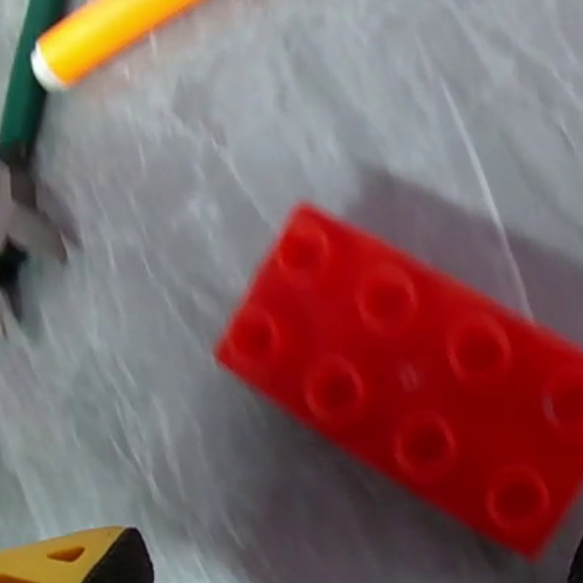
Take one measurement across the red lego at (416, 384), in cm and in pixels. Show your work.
True size ≈ 3.0 cm
Opposite edges: (371, 465), (470, 290)
Size in the image = √((470 − 371)² + (465 − 290)²) = 201 px
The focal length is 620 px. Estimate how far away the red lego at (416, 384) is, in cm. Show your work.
Distance from the camera = focal length × true size ÷ size in the image = 620 × 3.0 ÷ 201 = 9.3 cm
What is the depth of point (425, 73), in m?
0.126
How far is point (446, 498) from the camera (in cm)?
8.5
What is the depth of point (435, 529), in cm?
10.6
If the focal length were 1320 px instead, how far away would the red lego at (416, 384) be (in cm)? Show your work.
Distance from the camera = focal length × true size ÷ size in the image = 1320 × 3.0 ÷ 201 = 19.7 cm
